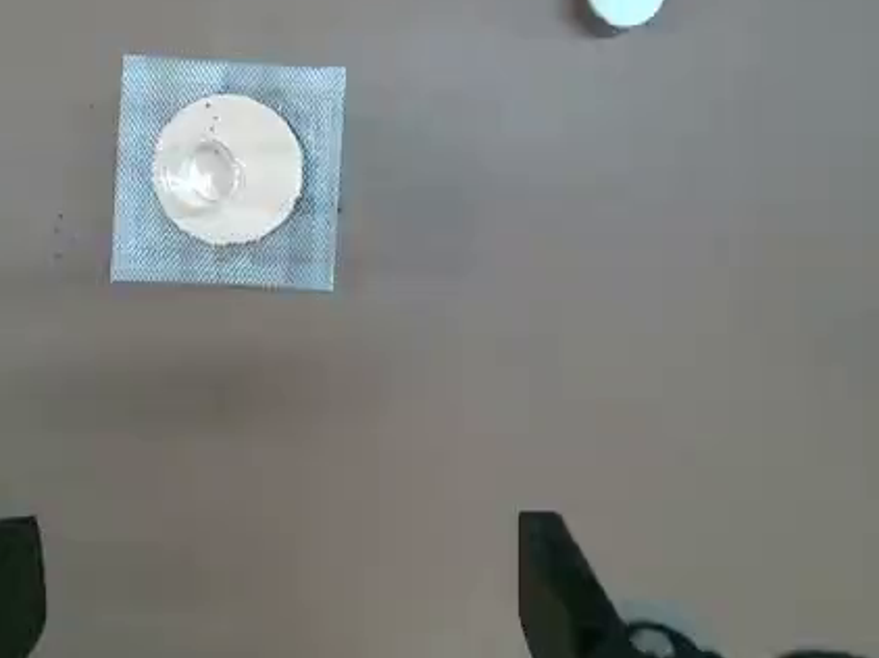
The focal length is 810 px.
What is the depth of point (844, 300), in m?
0.576
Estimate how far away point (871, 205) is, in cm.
57.0
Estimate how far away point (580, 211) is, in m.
0.575
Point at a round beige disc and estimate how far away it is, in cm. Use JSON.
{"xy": [225, 155], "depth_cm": 44.3}
